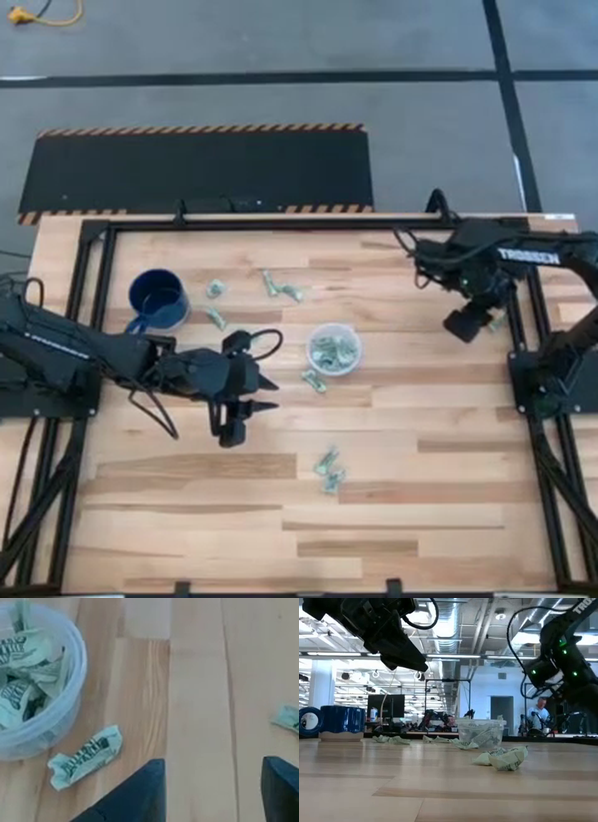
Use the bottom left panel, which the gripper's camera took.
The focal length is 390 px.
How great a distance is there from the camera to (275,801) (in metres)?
0.091

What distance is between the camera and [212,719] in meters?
0.273

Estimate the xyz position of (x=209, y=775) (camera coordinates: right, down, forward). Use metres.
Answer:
(0.039, 0.042, 0.250)

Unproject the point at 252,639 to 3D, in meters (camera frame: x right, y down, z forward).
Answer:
(0.084, -0.057, 0.314)

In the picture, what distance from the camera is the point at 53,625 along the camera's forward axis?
262 mm

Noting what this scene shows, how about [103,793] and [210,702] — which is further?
[210,702]

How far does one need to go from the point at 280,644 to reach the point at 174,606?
0.096 metres

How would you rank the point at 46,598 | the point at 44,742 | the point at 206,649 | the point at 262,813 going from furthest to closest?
1. the point at 46,598
2. the point at 206,649
3. the point at 44,742
4. the point at 262,813

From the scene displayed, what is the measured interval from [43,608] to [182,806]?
0.514 feet

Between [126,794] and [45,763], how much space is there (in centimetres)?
19.1

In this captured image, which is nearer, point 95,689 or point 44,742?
point 44,742

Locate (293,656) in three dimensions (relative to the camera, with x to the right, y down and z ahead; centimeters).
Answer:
(11.4, -4.2, 30.3)

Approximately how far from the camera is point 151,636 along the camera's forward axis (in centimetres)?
32.0

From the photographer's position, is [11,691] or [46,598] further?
[46,598]

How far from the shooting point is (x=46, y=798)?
9.74 inches

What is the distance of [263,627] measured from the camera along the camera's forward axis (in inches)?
12.64

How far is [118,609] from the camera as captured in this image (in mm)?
340

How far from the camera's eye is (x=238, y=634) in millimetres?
318

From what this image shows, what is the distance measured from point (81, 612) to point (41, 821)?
0.593ft

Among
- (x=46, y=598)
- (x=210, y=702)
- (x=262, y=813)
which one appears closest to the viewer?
(x=262, y=813)

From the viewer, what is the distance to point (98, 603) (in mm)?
345

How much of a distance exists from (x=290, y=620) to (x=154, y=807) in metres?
0.288
